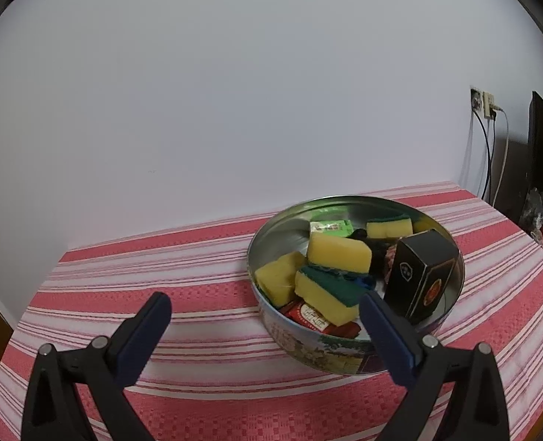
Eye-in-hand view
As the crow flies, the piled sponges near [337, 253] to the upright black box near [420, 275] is 9 cm.
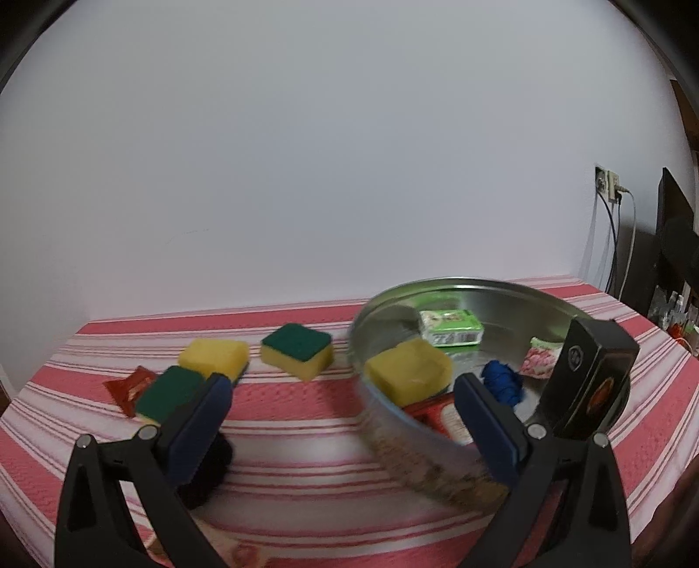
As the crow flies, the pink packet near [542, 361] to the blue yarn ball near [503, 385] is 7 cm.
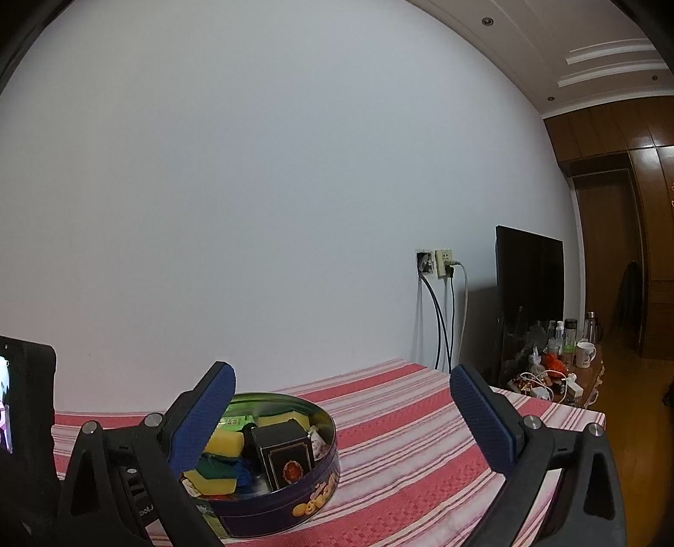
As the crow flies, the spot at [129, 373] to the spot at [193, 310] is 19 cm.
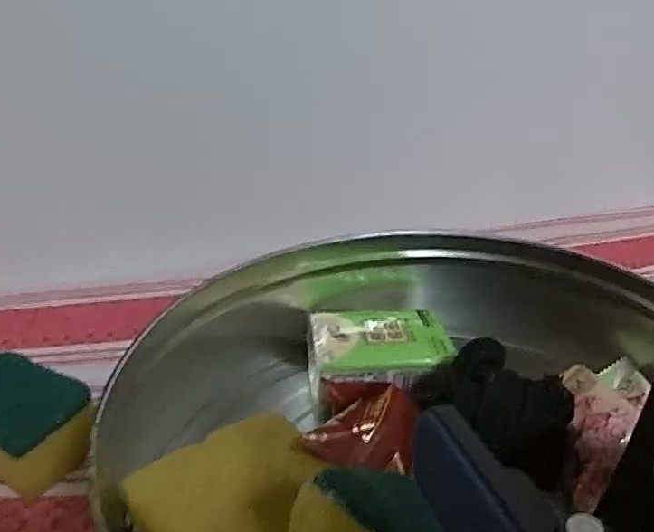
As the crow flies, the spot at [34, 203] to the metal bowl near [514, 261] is 31 cm.
